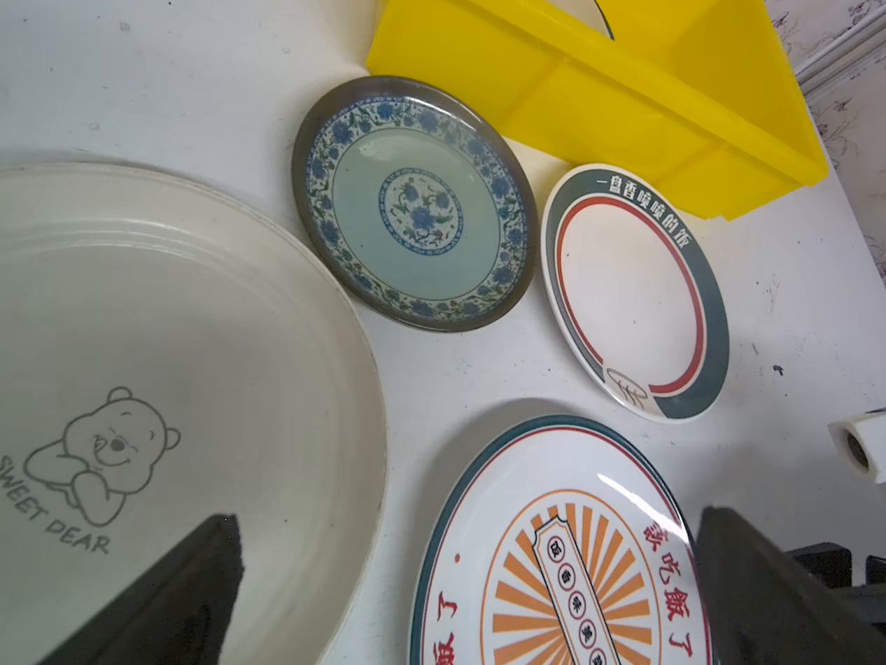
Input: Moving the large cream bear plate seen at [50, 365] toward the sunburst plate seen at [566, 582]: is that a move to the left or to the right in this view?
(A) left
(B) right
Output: (B)
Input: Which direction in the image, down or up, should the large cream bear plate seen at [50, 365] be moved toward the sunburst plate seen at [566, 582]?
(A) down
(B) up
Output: (A)
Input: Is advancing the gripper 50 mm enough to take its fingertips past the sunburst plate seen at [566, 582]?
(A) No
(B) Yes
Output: (A)
